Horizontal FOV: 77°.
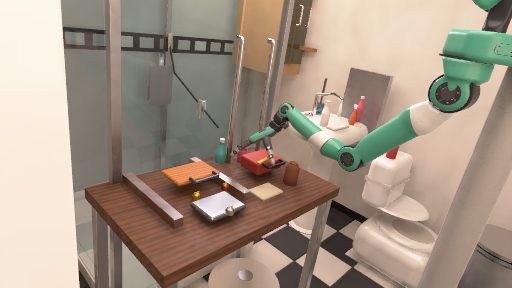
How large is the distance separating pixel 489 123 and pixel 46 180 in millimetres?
1232

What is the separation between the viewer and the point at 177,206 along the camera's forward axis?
1.276 m

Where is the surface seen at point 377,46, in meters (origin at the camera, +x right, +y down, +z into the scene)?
(0.949, -0.761, 2.532)

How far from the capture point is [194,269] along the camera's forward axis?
3.365 ft

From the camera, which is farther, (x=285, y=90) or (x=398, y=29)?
(x=285, y=90)

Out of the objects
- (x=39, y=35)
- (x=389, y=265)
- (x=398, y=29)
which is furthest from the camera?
(x=398, y=29)

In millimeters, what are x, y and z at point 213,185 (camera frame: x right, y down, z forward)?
(-193, 188, 1472)

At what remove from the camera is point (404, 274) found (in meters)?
2.130

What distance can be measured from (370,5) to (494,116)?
1.795 meters

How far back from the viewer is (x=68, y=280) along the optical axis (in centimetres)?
17.9

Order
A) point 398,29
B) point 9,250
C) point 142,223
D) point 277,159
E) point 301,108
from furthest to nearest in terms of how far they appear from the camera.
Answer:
point 301,108, point 398,29, point 277,159, point 142,223, point 9,250

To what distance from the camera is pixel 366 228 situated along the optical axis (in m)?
2.318

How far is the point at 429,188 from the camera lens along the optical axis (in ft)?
8.000

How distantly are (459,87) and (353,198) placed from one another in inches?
82.11

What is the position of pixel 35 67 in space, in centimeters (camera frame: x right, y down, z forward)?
(-9.1, -3.1, 13.3)

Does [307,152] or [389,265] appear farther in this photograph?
[307,152]

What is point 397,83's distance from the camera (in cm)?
247.4

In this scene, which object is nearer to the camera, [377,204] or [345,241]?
[377,204]

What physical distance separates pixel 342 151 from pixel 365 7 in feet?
5.817

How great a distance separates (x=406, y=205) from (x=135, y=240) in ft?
6.289

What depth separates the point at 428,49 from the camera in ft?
7.513

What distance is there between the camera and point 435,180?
7.874ft

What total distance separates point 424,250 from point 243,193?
144.9 centimetres
